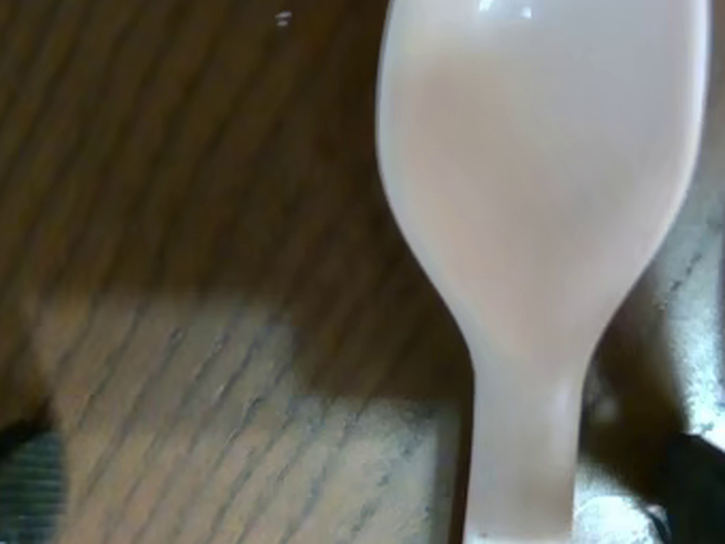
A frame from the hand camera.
What depth would a depth sensor at the camera report for the spot at pixel [677, 493]? Answer: 3.4 inches
how far away is the spot at pixel [45, 391] from the camera in this shot Answer: 3.7 inches
What distance separates the spot at pixel [382, 171] from the spot at pixel [274, 380]? Answer: 1.3 inches
delta depth the spot at pixel [105, 410] vs the spot at pixel [5, 11]? Answer: 0.8 inches
Estimate how far the spot at pixel [677, 493] lies from the spot at pixel [5, 11] in the physical scene. Answer: 3.8 inches
